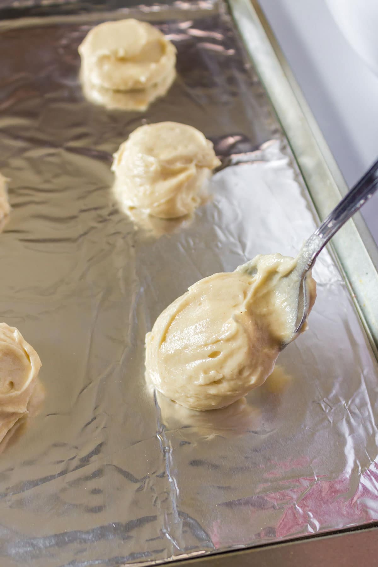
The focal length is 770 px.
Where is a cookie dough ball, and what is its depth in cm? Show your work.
Position in the image: (222, 335)
Edge pixels: (163, 393), (294, 265)
Apparent span = sqrt((294 - 163)**2 + (393 - 265)**2) = 183 px
True span ~ 6.6 cm
Distance from the camera = focal length * true span / apparent span = 770 * 6.6 / 183 = 27.8 cm
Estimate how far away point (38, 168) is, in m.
0.36
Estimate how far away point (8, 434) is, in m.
0.28
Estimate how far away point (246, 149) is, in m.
0.37
